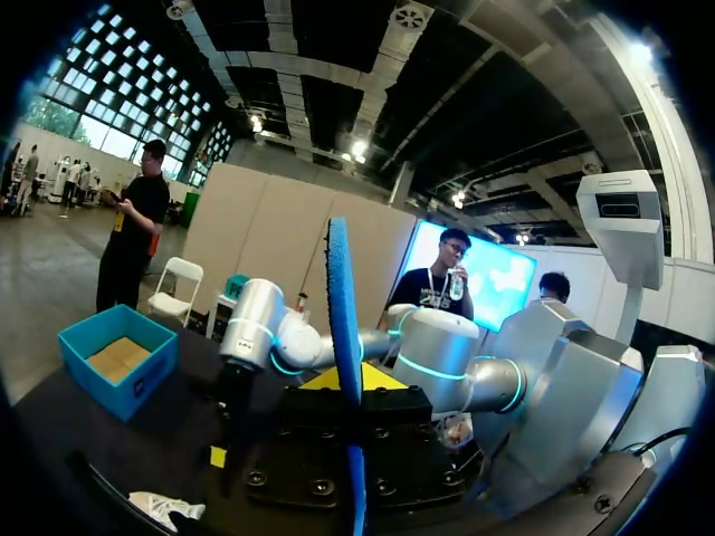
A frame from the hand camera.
Estimate the distance between the camera and the point at (x=364, y=264). (Unit: centimeters) Leave out the unit. 220
I'd like to know which is nearer the camera: the point at (x=368, y=310) or the point at (x=484, y=370). point at (x=484, y=370)
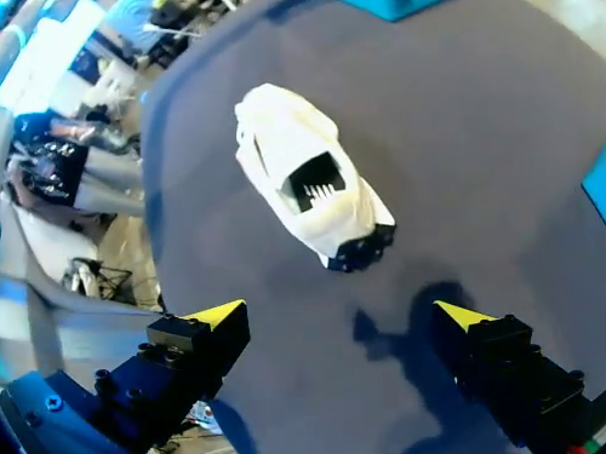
Estimate the distance between the camera and the point at (x=141, y=263). (Unit: centimeters) Leave out the unit. 180
I'd like to know which is nearer the camera: the point at (x=127, y=280) or the point at (x=370, y=356). point at (x=370, y=356)
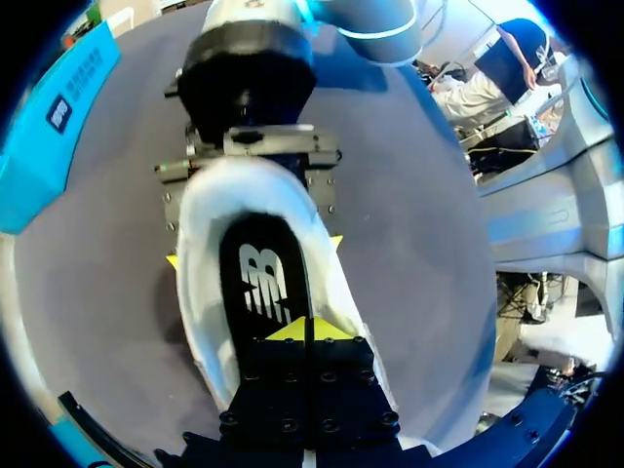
Estimate the distance between the camera and the point at (x=291, y=333). (Unit: centimeters) Leave out the unit. 10
I'd like to know which is nearer the camera: the point at (x=432, y=268) or the point at (x=237, y=123). point at (x=237, y=123)
